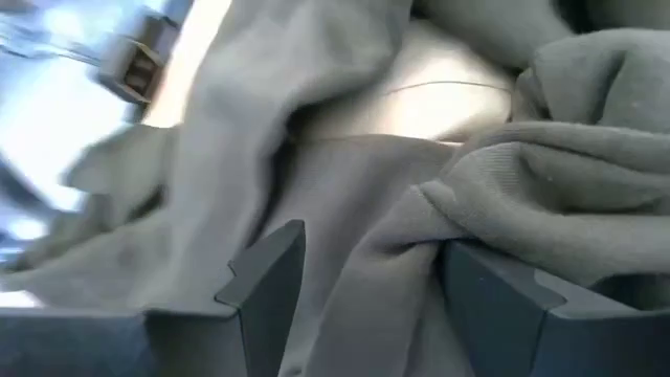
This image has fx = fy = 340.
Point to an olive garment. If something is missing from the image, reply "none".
[419, 225]
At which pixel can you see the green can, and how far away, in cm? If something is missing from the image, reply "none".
none
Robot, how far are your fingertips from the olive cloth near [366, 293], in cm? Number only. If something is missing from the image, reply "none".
2
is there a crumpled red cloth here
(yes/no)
no
